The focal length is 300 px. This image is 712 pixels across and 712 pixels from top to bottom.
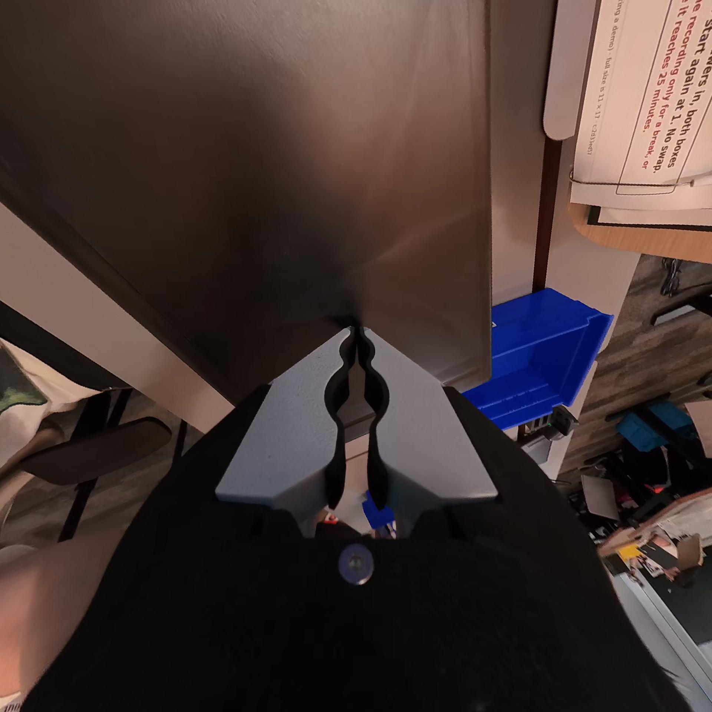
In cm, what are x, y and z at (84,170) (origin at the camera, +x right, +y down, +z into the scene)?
(-8.2, -5.6, 9.0)

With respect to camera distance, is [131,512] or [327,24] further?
[131,512]

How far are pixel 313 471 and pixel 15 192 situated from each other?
12.1 cm

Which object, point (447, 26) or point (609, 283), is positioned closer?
point (447, 26)

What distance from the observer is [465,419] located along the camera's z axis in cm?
8.3

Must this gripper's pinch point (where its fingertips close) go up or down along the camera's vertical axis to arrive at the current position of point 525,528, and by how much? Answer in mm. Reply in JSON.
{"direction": "down", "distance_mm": 48}

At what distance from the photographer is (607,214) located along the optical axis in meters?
0.26

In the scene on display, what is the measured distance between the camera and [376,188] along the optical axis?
0.374ft

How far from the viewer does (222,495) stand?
6.4cm

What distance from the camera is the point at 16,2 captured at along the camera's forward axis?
0.223 ft

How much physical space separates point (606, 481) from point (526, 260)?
14.017 ft

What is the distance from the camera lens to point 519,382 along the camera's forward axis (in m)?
0.57

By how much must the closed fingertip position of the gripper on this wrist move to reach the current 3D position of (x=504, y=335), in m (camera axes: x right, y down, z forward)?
(0.203, -0.013, 0.255)

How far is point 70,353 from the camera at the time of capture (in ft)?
1.35

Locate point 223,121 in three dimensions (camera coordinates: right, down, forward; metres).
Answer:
(-0.040, -0.071, 0.091)

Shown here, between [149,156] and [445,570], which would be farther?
[149,156]

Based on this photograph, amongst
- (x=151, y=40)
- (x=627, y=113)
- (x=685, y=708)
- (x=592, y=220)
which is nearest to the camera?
(x=685, y=708)

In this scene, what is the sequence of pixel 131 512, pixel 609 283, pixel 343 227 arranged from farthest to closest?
pixel 131 512 > pixel 609 283 > pixel 343 227

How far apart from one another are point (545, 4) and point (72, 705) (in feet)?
1.45

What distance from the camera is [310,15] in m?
0.08

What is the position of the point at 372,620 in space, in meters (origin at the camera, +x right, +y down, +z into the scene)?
(0.002, 0.039, 0.044)

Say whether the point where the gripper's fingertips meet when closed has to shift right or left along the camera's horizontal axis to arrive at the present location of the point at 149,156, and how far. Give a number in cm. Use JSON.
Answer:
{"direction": "left", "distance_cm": 6.3}

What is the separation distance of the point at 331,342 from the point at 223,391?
8.2cm

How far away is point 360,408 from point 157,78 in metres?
0.17

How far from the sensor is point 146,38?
0.08 m

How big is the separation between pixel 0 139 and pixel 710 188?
1.218 feet

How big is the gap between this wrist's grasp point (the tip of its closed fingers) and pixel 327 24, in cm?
10.5
